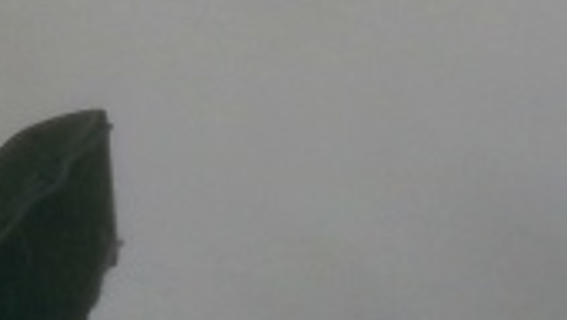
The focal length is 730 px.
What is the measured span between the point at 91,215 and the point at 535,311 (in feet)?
0.43

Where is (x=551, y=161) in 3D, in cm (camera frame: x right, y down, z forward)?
(8.0, 0.0, 21.3)

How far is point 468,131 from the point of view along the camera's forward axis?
22.2cm

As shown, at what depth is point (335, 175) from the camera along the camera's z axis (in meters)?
0.21

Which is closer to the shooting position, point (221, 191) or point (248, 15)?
point (221, 191)

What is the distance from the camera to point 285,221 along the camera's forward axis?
20.5 cm

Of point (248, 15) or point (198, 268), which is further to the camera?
point (248, 15)

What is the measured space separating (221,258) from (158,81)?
75mm

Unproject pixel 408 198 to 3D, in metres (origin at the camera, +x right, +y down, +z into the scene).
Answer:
(0.036, 0.011, 0.207)

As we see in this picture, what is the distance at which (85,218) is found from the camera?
0.291ft

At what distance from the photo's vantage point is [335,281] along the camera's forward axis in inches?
7.54

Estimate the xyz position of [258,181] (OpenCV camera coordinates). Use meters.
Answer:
(-0.007, 0.006, 0.215)

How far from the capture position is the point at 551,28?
25.1cm

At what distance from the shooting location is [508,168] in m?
0.21

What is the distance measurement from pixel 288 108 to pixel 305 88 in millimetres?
11

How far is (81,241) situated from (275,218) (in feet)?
0.40

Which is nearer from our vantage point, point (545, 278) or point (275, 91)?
point (545, 278)

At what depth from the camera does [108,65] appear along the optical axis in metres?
0.25

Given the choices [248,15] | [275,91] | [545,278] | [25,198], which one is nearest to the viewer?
[25,198]

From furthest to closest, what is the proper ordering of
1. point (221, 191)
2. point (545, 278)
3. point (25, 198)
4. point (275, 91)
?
1. point (275, 91)
2. point (221, 191)
3. point (545, 278)
4. point (25, 198)

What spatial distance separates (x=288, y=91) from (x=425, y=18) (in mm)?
61

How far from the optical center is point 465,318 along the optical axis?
0.599 feet
